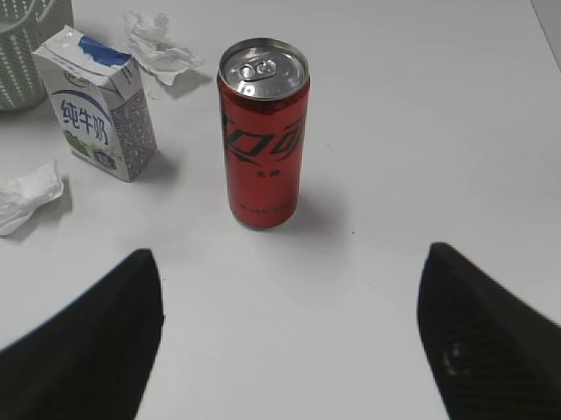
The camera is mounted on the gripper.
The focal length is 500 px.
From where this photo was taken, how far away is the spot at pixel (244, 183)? Around 34.5 cm.
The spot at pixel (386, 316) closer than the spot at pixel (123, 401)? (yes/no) No.
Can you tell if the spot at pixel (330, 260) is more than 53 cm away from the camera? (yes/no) No.
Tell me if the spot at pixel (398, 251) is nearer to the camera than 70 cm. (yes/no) Yes.
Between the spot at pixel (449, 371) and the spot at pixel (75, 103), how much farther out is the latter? Around 26.6 cm.
